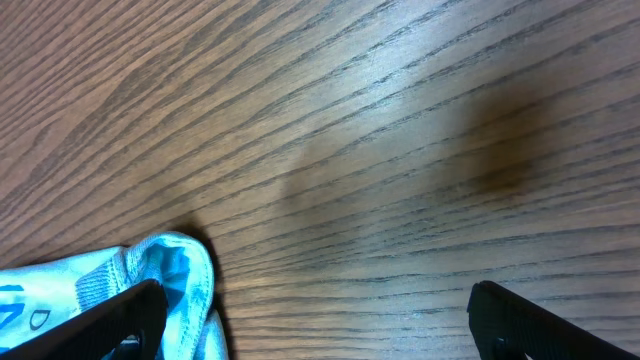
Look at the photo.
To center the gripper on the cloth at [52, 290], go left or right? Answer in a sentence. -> The side of the gripper that the cloth is on is the left.
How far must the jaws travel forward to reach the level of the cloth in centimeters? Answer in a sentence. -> For the fingertips to be even with the cloth, the arm must advance 9.4 centimeters.
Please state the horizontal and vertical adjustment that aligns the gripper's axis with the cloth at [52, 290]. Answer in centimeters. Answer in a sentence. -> To center the cloth at [52, 290] on the tool axis, the gripper moves 18.0 centimeters left and 8.9 centimeters down.
